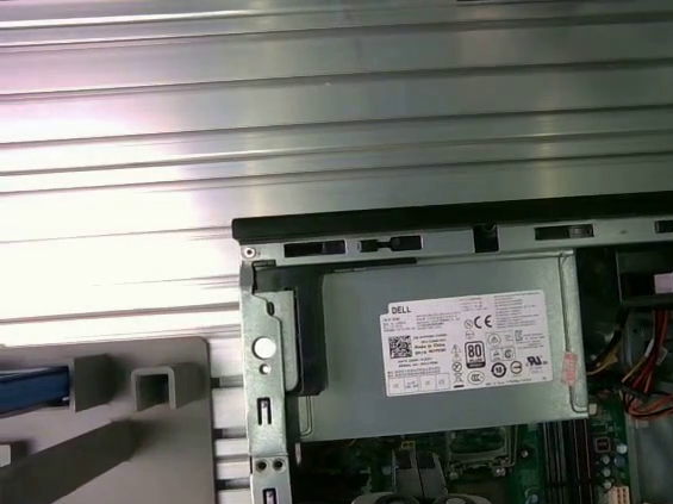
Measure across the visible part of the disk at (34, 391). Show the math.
True span ~ 2.5 cm
Endpoints: (33, 370), (36, 409)
Span in pixels = sqrt((36 - 33)**2 + (409 - 370)**2) = 39 px
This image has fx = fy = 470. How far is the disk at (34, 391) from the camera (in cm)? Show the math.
Depth = focal length * true span / span in pixels = 470 * 2.5 / 39 = 30.1 cm
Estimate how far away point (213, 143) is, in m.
0.38
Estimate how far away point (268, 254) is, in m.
0.21
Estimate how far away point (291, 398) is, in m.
0.21
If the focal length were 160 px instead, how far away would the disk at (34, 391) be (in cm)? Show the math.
Depth = focal length * true span / span in pixels = 160 * 2.5 / 39 = 10.3 cm
